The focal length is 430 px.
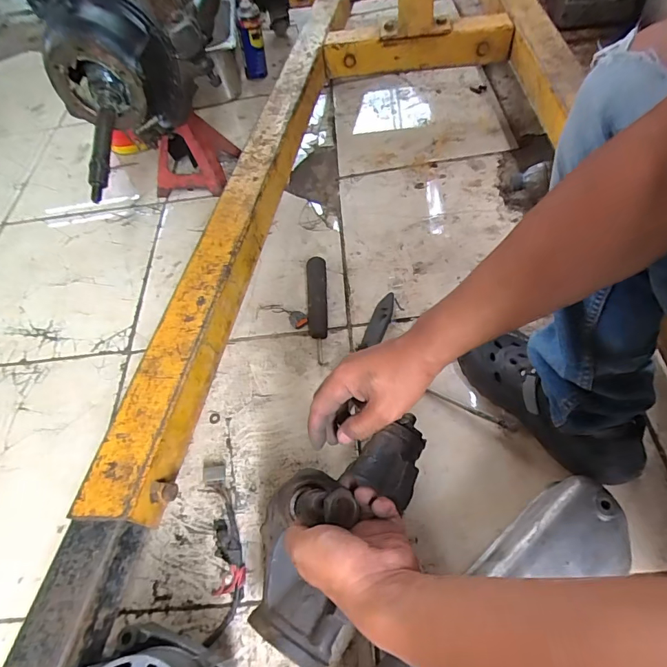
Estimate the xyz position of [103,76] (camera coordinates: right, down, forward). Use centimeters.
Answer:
(-34.0, -38.1, 63.8)

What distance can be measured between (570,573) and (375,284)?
1.681 feet

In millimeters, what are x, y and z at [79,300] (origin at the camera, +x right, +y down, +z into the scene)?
(-483, -63, 820)

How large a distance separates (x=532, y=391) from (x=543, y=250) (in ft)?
0.975

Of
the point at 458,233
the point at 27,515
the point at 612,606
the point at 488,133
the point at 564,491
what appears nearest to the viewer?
the point at 612,606

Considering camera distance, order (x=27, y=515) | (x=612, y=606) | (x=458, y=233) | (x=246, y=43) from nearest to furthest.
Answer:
1. (x=612, y=606)
2. (x=27, y=515)
3. (x=458, y=233)
4. (x=246, y=43)

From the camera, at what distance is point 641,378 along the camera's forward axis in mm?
458

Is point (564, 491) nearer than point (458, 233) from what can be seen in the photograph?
Yes

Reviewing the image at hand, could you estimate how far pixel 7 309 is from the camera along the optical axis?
0.823 m

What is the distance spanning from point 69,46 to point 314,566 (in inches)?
28.59

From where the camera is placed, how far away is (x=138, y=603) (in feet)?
1.797

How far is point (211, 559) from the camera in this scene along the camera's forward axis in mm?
565

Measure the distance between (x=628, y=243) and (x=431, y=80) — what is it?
929mm

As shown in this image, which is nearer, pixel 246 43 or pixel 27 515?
pixel 27 515

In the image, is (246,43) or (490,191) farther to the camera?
(246,43)

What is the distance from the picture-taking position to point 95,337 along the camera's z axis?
777 mm

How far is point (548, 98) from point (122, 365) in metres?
0.856

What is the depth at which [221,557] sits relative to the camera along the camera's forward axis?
1.845 ft

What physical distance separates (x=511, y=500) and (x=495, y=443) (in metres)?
0.077

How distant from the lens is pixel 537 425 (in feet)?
1.853

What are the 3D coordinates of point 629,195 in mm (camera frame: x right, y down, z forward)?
(192, -89, 274)

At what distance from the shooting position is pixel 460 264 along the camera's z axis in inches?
30.18

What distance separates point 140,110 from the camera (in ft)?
2.233
